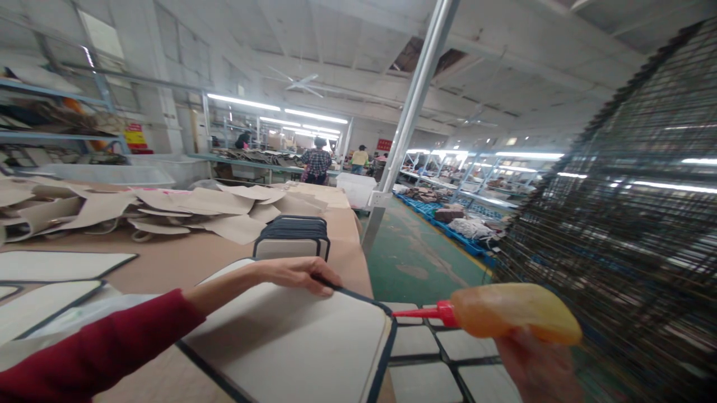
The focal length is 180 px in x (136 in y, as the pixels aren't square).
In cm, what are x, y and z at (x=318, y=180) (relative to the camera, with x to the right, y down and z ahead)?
(-75.4, -57.2, 316.6)

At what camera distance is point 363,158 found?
6064 millimetres

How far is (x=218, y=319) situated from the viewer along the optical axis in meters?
0.230

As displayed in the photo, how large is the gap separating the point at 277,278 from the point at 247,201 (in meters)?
0.877

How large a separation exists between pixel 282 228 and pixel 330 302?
0.287 metres

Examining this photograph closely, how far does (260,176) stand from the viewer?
159.78 inches

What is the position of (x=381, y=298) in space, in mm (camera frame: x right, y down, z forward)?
(163, 981, 1374)

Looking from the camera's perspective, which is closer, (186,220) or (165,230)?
(165,230)

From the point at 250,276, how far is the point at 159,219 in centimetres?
91.1

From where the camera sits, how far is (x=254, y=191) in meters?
0.998

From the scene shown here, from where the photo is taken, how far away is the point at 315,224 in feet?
1.709

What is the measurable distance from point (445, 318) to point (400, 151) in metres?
0.634

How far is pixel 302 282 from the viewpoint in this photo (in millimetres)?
225

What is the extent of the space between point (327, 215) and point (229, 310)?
1047 millimetres

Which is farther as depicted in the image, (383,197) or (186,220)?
(186,220)

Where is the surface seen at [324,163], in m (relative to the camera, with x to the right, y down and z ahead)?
(-0.605, -0.899, 2.949)

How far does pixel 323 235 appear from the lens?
18.17 inches

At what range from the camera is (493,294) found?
0.187 m

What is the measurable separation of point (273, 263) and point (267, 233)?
0.758ft

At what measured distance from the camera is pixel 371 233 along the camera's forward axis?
0.826 m
